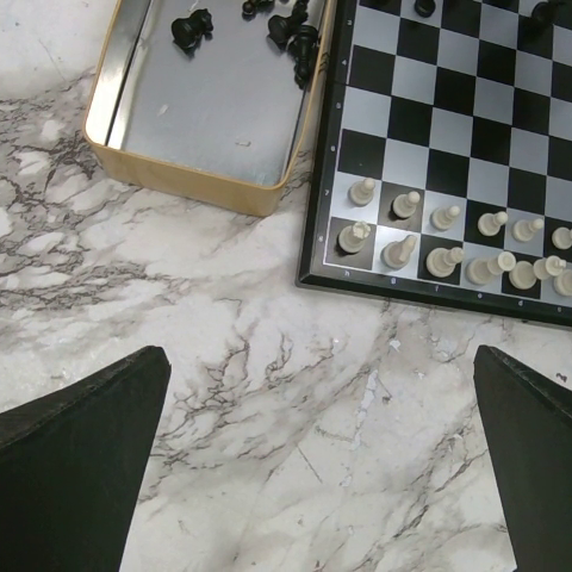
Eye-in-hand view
axial distance tip to the board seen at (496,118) ... 10.3 inches.
left or right from the fingertips to the board ... Right.
